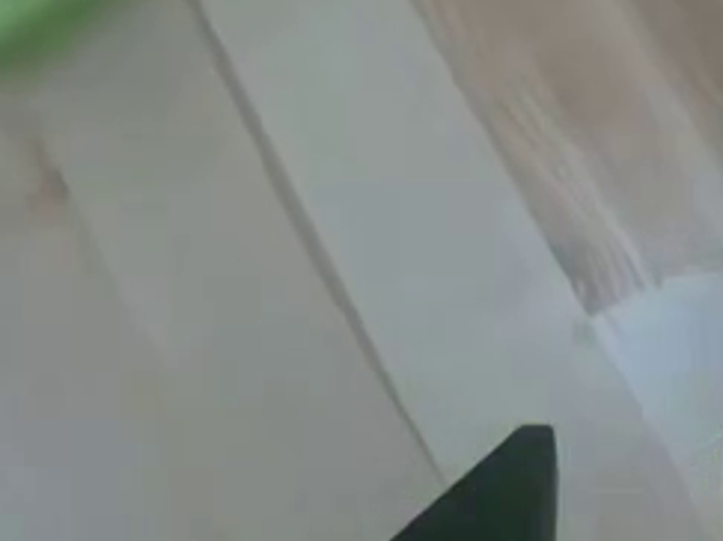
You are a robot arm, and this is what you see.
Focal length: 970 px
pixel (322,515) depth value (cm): 20
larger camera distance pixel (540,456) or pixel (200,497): pixel (200,497)
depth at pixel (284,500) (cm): 20
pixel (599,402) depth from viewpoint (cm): 20
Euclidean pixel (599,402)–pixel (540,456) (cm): 11
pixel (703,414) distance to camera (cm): 20
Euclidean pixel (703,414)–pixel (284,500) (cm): 9
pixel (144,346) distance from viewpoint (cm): 21
